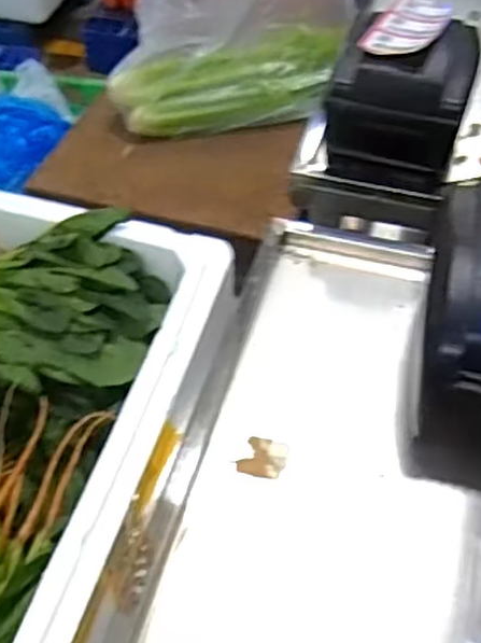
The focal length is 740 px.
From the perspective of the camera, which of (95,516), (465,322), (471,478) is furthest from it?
(471,478)

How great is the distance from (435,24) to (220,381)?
1.549 ft

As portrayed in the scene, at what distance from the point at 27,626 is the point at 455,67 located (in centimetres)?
68.5

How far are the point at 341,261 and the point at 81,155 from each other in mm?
612

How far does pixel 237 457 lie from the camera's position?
65.3cm

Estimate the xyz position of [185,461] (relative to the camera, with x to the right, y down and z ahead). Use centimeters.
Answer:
(-4.8, 12.1, 64.2)

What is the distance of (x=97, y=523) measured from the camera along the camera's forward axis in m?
0.511

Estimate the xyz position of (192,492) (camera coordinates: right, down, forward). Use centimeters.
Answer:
(-4.1, 14.3, 62.4)

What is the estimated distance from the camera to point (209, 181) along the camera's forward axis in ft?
3.947

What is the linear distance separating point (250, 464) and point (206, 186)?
2.117 ft

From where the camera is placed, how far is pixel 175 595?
574mm

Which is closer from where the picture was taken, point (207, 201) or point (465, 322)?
point (465, 322)

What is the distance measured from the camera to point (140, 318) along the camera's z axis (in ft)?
2.126

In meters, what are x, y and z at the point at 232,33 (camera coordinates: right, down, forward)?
(-0.012, -0.478, 1.204)

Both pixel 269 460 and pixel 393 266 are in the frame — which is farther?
pixel 393 266

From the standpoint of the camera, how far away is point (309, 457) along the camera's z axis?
2.145ft

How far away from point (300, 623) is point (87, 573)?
0.577ft

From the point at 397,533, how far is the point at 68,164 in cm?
86.2

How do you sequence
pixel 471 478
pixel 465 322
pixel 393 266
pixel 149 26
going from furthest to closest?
pixel 149 26
pixel 393 266
pixel 471 478
pixel 465 322

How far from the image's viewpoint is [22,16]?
7.875 feet

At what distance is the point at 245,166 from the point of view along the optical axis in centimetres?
121.8

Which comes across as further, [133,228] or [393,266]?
[393,266]

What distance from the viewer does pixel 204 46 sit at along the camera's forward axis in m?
1.204
